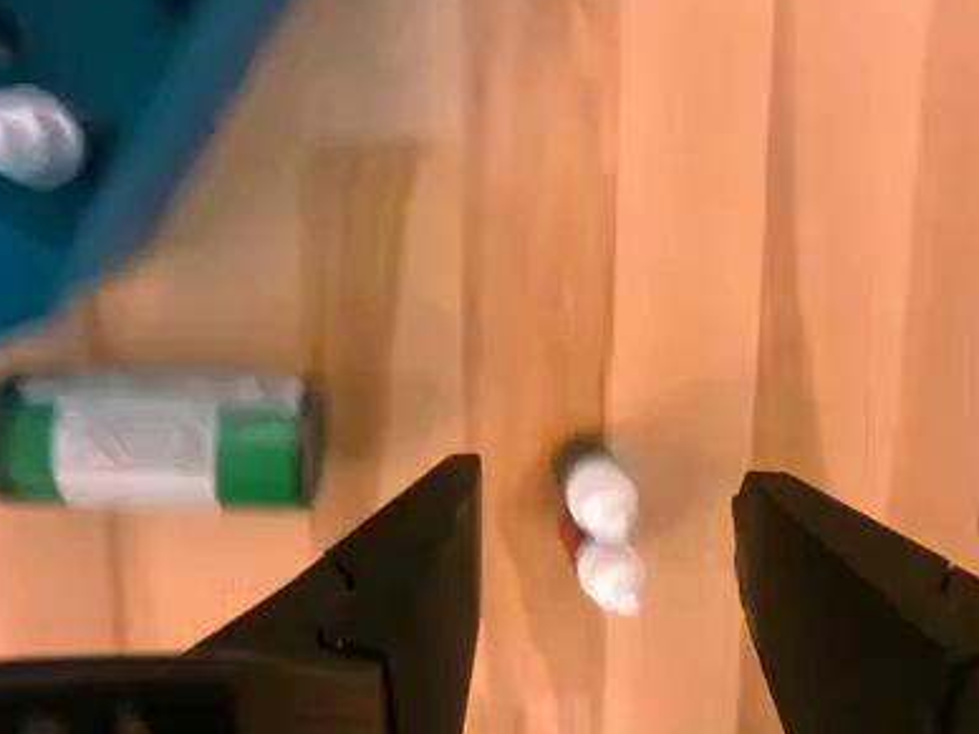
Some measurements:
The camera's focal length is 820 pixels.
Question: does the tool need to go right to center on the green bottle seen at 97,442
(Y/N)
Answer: N

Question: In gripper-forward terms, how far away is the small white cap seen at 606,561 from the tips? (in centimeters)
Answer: 8.2 centimeters

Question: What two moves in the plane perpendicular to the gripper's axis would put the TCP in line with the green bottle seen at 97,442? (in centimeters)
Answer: left 11.6 centimeters, down 3.0 centimeters

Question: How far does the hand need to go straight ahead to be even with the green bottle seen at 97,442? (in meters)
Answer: 0.076 meters

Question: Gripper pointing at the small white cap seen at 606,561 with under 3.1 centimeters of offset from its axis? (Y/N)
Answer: N

